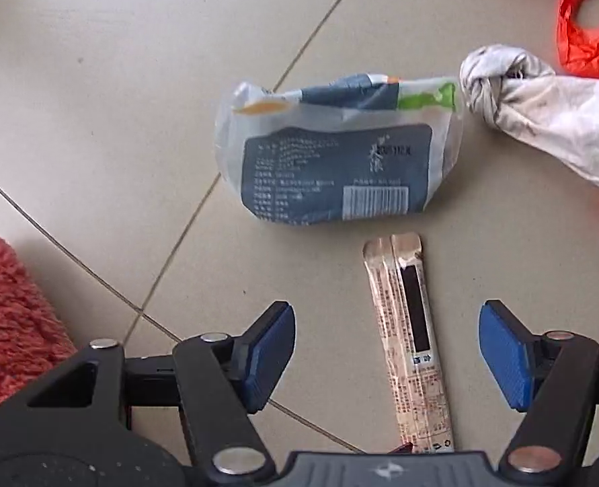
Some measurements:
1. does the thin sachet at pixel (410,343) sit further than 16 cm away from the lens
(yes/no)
yes
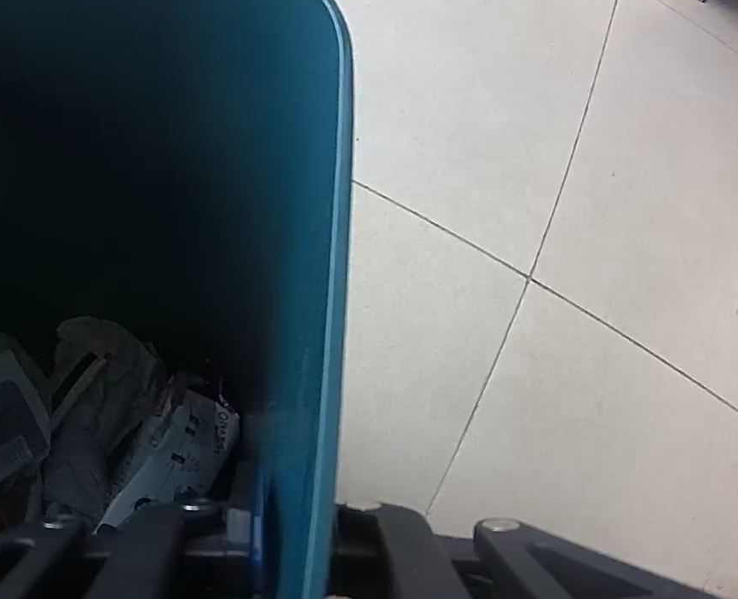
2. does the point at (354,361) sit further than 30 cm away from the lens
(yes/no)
yes
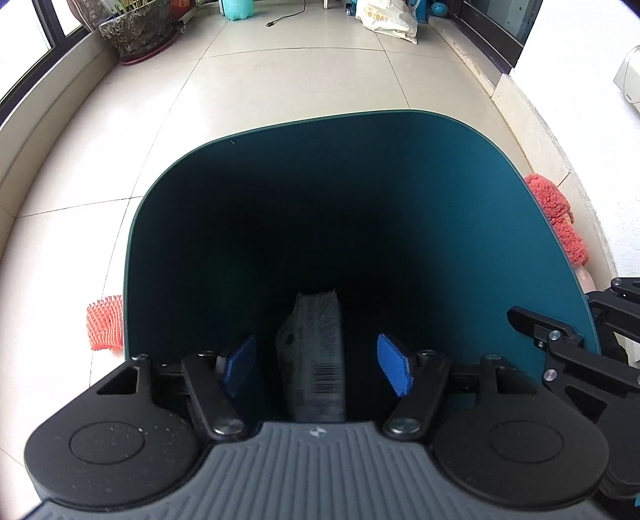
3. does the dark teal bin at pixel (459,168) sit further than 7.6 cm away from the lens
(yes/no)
yes
